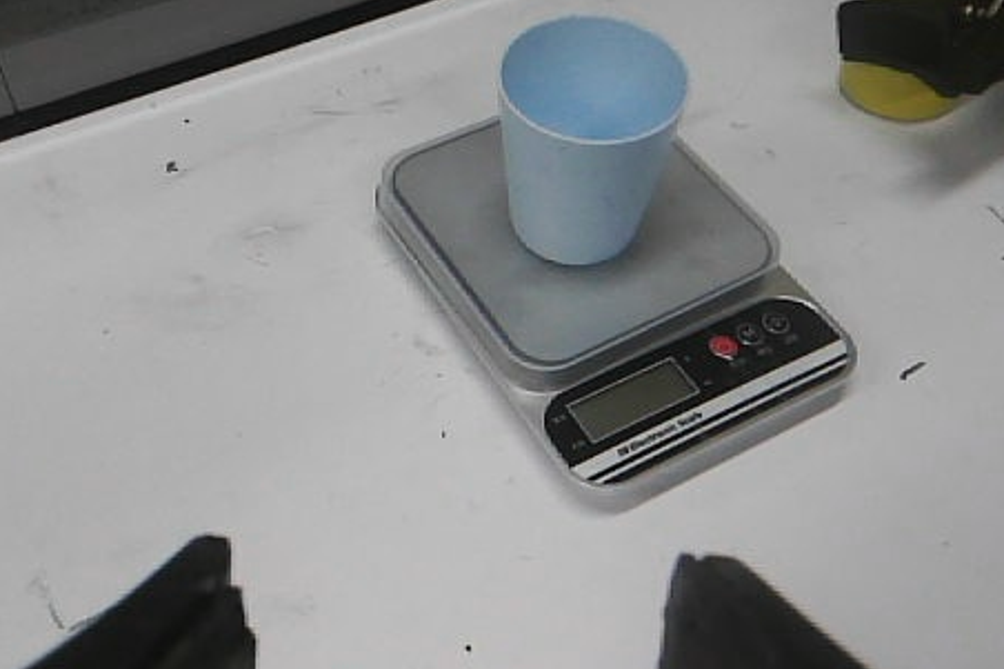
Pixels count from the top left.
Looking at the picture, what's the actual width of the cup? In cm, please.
about 6.6 centimetres
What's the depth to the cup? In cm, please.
about 46.3 centimetres
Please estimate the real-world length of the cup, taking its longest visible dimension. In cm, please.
about 10.1 centimetres
